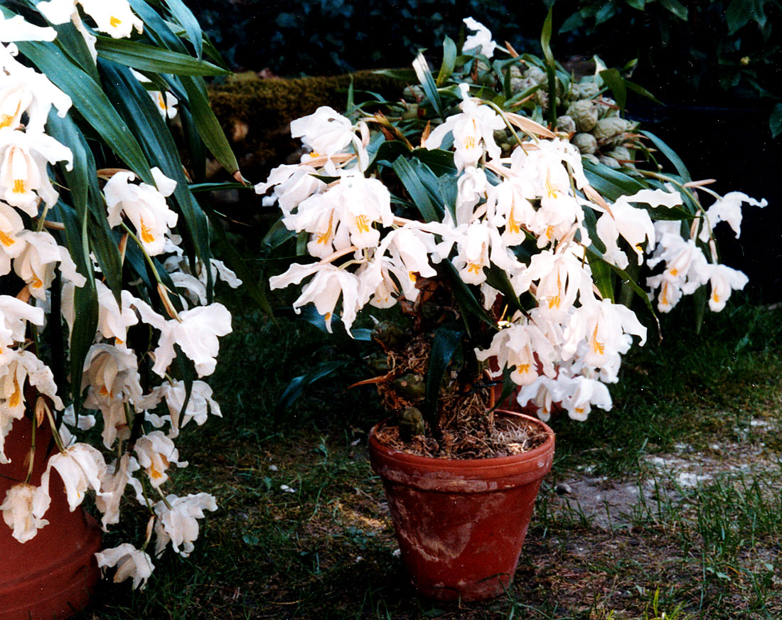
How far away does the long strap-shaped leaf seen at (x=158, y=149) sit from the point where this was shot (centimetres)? The long strap-shaped leaf seen at (x=158, y=149) sits about 121.7 cm away.
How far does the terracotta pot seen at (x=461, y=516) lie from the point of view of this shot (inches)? 54.3 in, roughly.
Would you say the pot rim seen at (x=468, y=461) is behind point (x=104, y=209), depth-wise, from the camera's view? yes
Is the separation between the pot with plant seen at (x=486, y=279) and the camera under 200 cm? yes
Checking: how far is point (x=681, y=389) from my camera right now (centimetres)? It's about 201.4 cm away.
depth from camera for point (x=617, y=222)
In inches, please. I'd say 48.2 in.
